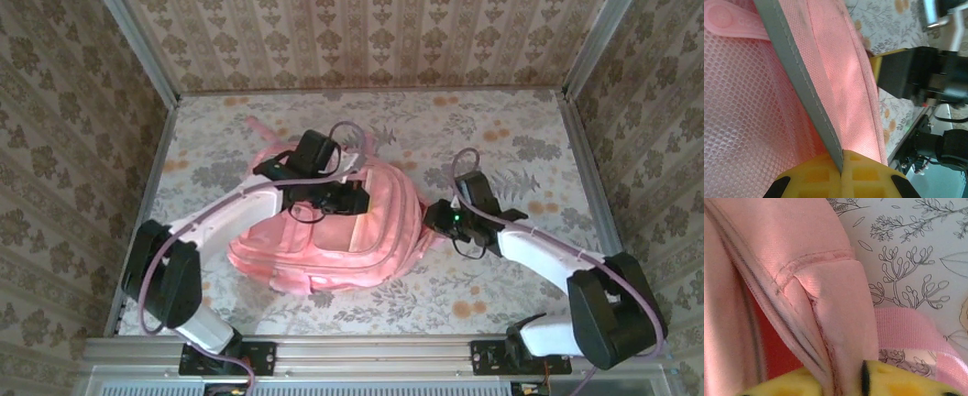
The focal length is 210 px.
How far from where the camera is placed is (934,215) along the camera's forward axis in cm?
12.2

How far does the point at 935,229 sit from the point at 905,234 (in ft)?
0.061

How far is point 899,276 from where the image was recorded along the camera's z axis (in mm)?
137

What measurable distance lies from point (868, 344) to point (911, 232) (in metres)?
0.077

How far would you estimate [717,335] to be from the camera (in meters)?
0.096

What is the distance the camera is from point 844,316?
96mm

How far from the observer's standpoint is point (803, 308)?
89 mm

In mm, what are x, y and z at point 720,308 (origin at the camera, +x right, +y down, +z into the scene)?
(-53, 5, 98)

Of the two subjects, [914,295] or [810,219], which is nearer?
[810,219]

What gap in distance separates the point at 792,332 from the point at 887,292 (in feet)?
0.261

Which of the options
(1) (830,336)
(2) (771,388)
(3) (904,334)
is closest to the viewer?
(2) (771,388)

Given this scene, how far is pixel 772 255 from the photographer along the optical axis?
3.63 inches

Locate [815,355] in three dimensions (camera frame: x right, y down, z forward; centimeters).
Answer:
(-0.8, 2.3, 8.4)

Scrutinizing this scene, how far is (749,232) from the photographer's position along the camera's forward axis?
0.312 ft

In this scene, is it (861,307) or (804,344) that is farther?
(861,307)

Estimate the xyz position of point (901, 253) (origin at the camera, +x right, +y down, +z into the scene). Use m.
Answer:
(0.043, -0.029, 0.135)

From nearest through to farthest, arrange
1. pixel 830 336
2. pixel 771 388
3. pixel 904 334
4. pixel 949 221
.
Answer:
pixel 771 388
pixel 830 336
pixel 949 221
pixel 904 334

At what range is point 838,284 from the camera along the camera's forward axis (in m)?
0.099

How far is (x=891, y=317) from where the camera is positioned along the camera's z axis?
142mm

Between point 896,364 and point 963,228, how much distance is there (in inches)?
3.72

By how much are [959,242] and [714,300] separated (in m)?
0.131

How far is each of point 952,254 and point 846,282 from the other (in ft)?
0.218

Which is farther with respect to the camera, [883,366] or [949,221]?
[949,221]
